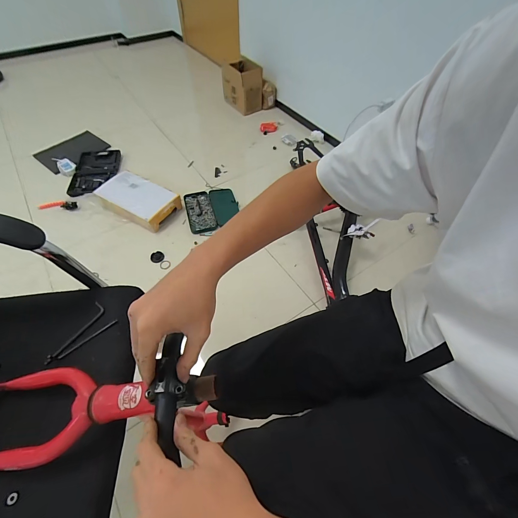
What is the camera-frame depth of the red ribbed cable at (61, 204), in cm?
128.8
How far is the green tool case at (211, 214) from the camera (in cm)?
133.8
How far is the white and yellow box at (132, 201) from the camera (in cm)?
126.7
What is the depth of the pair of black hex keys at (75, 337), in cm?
48.9
